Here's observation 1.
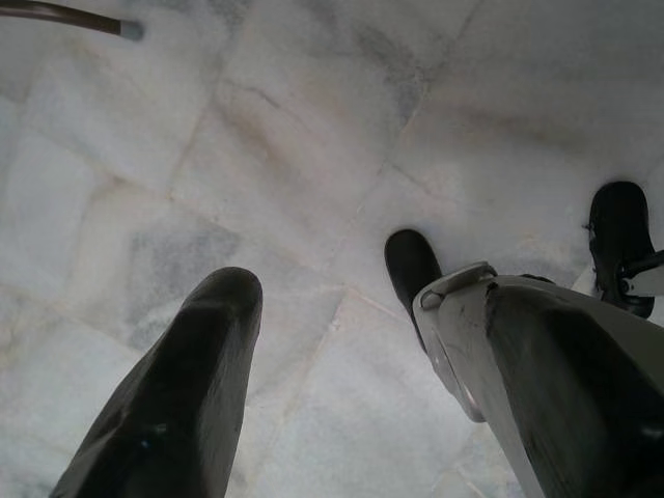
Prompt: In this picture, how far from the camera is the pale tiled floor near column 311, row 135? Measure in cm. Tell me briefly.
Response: 62.6cm or so.

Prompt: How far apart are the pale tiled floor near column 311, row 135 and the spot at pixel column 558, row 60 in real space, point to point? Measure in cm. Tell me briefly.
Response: Around 36.1cm, point to point.

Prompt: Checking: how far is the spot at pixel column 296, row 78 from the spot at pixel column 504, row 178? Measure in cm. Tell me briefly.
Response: About 33.7cm, straight-line.

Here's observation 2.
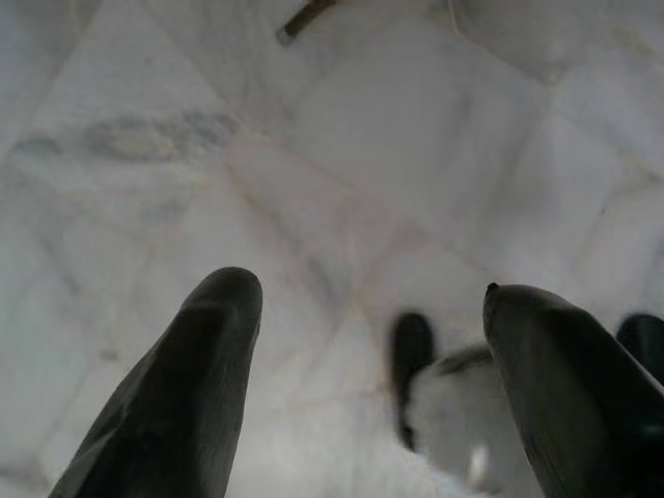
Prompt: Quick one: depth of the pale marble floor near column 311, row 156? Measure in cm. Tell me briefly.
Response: Maybe 66.9cm.

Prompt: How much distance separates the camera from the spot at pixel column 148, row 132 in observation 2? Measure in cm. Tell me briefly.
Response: Depth: 70.4cm.

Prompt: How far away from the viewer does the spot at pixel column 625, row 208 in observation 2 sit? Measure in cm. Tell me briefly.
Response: Somewhere near 62.3cm.

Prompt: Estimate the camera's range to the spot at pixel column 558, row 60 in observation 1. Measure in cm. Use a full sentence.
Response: The spot at pixel column 558, row 60 in observation 1 sits about 57.0cm away.

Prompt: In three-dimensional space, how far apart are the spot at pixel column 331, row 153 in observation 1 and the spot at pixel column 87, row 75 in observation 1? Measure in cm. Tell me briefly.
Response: Straight line: 41.0cm.

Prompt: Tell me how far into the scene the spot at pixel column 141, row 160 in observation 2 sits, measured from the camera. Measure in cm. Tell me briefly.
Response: Depth: 70.2cm.

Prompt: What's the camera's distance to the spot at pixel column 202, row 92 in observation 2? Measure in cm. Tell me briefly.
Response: Roughly 69.3cm.

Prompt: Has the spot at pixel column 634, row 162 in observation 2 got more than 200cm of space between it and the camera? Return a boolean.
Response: False

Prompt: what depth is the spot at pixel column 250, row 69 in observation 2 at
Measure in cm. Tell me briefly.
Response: That's 68.5cm.

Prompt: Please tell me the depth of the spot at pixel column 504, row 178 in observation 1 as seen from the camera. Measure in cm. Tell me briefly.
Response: Depth: 59.8cm.

